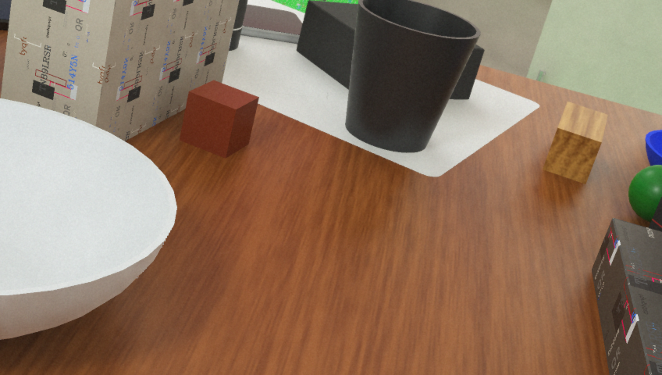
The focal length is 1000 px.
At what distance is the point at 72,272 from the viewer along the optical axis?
1.458ft

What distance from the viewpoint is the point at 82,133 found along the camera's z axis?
0.48m

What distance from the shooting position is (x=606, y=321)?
524 mm

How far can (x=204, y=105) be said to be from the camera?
23.82 inches

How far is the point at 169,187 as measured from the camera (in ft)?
1.46

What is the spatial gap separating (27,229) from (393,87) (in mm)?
281

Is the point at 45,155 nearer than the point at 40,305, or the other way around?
the point at 40,305

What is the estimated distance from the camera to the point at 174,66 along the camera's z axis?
24.63 inches

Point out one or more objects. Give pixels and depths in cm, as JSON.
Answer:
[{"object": "block", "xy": [218, 118], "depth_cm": 60.4}, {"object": "cup", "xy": [404, 71], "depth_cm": 65.7}]

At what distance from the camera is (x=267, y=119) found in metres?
0.69

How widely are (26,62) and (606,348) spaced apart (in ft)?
1.14

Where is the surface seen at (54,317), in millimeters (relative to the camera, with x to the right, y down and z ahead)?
(-101, 48, 366)

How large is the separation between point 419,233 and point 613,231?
10.9 centimetres

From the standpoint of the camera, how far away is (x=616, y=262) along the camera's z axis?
0.54 m

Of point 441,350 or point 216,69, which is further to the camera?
point 216,69

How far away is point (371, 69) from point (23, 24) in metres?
0.23

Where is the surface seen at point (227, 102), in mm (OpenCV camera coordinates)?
(-63, -51, 605)

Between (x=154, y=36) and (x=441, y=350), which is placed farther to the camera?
(x=154, y=36)
